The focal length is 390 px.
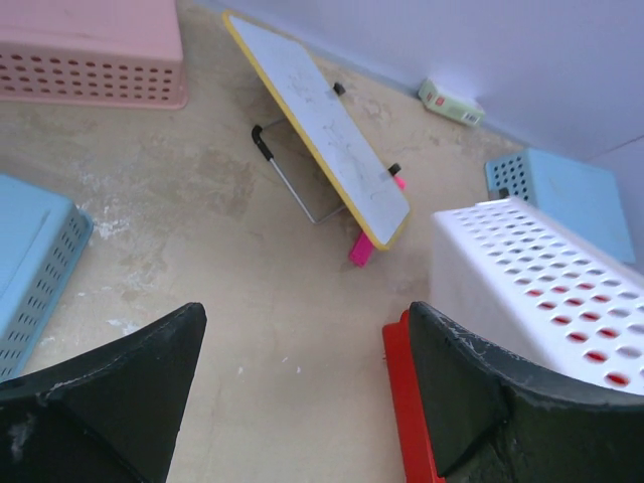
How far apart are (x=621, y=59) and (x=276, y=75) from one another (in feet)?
1.942

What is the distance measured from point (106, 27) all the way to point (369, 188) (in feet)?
1.057

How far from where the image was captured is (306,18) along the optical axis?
59.4 centimetres

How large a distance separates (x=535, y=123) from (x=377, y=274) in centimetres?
51.1

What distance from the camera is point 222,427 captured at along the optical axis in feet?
1.380

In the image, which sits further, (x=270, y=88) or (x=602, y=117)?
(x=602, y=117)

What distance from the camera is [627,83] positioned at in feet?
2.227

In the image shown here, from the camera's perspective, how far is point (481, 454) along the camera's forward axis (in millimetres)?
81

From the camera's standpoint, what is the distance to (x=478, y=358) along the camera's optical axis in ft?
0.294

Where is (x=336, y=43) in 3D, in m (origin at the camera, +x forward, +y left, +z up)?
(0.632, -0.015, 0.327)

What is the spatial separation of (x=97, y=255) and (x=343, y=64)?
0.470 metres

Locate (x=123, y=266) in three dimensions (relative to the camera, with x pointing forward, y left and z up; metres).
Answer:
(0.416, 0.218, -0.023)

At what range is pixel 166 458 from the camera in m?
0.111

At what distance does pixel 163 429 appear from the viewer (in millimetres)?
109

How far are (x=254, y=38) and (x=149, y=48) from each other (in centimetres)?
10.8

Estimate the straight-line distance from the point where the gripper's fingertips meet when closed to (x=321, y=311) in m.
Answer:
0.365

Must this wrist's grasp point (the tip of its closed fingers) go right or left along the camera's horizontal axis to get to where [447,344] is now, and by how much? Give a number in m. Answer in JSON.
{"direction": "right", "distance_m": 0.040}

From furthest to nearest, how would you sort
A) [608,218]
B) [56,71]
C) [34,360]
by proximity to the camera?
1. [608,218]
2. [56,71]
3. [34,360]

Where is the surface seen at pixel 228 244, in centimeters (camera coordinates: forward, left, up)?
(47.4, 11.9, 0.1)

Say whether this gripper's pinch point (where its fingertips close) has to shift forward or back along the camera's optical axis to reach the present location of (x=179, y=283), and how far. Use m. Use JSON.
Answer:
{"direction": "forward", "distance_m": 0.289}

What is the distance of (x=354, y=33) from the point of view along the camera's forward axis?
0.615m

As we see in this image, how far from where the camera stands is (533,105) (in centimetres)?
74.4

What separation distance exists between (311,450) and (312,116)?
1.270 feet

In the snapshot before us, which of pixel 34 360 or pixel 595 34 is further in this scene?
pixel 595 34

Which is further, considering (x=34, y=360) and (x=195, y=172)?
(x=195, y=172)

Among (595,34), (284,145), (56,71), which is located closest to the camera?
(56,71)

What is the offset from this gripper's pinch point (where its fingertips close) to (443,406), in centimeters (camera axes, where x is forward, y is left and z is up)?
(-4.3, -4.0, -1.9)
